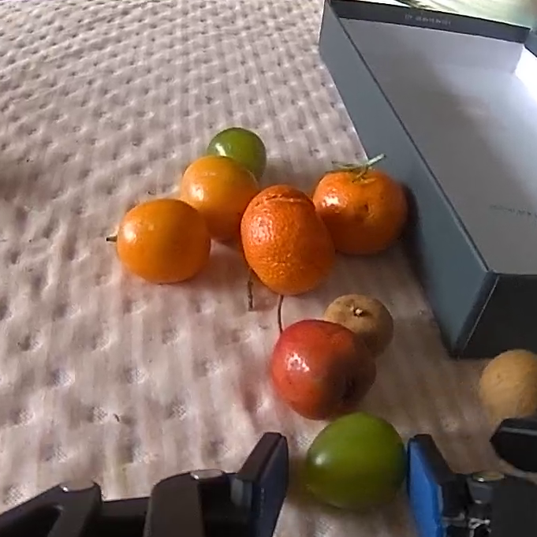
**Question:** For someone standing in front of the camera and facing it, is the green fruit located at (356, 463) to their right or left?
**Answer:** left

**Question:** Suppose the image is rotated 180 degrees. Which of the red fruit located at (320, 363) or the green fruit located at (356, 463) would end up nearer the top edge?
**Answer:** the green fruit

